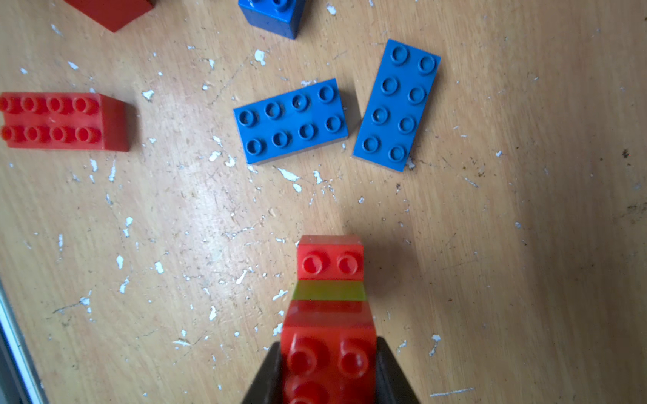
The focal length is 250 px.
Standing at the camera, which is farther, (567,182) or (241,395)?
(241,395)

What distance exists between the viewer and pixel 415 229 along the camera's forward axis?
173 millimetres

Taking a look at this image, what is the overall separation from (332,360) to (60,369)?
25.2 centimetres

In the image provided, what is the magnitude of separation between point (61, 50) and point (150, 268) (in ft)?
0.487

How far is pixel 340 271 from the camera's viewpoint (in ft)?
0.352

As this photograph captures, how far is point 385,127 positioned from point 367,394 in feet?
0.395

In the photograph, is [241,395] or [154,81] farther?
[241,395]

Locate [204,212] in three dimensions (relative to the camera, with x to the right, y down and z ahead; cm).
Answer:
(-8.4, 0.7, 17.6)

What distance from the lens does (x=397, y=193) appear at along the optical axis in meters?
0.171

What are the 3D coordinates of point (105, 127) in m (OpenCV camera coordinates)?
(-0.135, -0.043, 0.156)

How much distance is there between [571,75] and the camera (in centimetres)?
16.2

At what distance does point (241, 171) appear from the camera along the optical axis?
17.2 cm

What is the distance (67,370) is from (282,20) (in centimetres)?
28.5

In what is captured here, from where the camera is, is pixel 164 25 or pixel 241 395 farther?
pixel 241 395

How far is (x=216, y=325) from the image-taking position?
0.602ft

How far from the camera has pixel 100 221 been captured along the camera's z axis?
0.179 meters

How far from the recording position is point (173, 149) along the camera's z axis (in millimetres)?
173

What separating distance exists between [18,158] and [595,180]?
0.392 meters

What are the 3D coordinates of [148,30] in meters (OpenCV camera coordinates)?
(-0.114, -0.104, 0.166)

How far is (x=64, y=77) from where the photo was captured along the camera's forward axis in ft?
0.560

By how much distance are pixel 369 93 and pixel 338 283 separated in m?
0.115
